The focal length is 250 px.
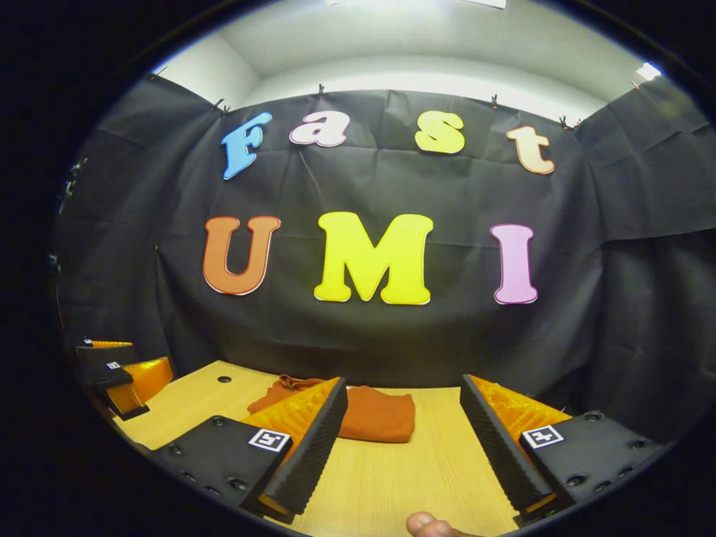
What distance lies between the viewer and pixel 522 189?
0.666 metres

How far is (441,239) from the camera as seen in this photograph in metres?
0.686

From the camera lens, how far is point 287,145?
2.518ft

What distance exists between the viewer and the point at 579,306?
1.938 feet

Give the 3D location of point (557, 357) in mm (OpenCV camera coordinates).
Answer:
(736, 392, 607)

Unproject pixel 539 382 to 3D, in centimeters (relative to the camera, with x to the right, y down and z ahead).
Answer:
(67.7, 51.4, 62.1)

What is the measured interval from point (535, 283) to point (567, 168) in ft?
1.975

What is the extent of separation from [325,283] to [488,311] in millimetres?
516

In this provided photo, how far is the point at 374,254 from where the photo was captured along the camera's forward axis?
69.8 cm

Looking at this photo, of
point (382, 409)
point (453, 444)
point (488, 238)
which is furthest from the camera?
point (488, 238)

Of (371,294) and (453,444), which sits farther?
(371,294)

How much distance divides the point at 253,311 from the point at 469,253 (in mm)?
731

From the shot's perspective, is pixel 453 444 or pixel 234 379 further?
pixel 234 379

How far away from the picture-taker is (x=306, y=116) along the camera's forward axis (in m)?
0.785

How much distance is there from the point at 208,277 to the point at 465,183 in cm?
97.3

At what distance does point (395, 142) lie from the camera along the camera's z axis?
0.743 m

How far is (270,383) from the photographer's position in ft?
2.297

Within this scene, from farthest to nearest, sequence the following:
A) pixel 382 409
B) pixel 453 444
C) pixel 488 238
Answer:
1. pixel 488 238
2. pixel 382 409
3. pixel 453 444

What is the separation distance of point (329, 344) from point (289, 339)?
0.453ft

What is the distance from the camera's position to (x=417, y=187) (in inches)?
28.13

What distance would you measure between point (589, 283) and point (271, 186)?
1255 mm

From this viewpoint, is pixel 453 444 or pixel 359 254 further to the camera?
pixel 359 254

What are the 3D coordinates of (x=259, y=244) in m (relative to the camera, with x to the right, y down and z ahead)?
(-0.332, -0.091, 0.745)
